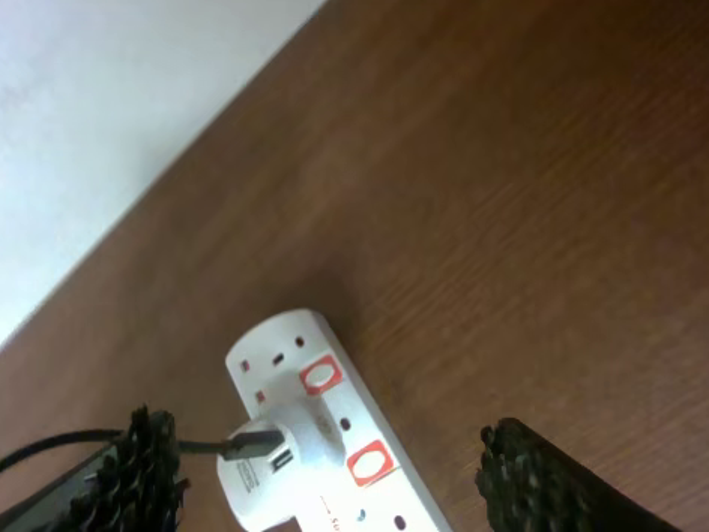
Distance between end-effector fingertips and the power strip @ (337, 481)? ~17.8 centimeters
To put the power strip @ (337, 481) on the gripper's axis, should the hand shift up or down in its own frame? down
